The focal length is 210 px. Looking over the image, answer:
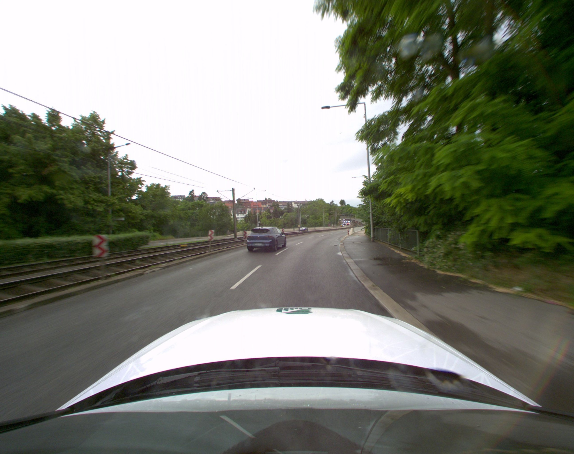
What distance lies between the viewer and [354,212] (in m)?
19.4

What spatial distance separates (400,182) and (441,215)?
3.08m

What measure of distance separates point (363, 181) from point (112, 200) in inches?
1050

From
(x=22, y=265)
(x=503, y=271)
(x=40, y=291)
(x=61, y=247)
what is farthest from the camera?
(x=61, y=247)

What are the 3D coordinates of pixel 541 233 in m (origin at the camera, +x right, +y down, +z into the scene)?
(4.50, 0.13, 3.85)

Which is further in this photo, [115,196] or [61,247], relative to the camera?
[115,196]

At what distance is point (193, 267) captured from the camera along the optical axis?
814 centimetres

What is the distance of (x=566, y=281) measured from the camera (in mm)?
3596

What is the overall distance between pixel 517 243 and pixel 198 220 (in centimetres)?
5264

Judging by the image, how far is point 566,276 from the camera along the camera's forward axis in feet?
12.2

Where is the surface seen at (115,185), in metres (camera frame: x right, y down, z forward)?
(-21.77, -4.94, 26.69)

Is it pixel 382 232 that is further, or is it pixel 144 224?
pixel 144 224

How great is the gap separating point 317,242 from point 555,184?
14976 mm

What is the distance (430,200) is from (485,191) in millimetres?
2165

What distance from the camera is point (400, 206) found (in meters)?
7.54

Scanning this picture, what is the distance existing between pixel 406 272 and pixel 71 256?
1747 cm

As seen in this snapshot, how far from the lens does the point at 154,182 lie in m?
38.6

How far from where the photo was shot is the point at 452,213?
6862mm

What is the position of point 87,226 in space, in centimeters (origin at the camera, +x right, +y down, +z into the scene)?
(-2110, 8, 2228)

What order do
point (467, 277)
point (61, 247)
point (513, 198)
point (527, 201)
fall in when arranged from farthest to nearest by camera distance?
point (61, 247) → point (467, 277) → point (513, 198) → point (527, 201)

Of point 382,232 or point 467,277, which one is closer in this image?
point 467,277

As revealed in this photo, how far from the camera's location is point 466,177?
4.18m

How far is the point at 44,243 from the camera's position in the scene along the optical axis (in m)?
11.3
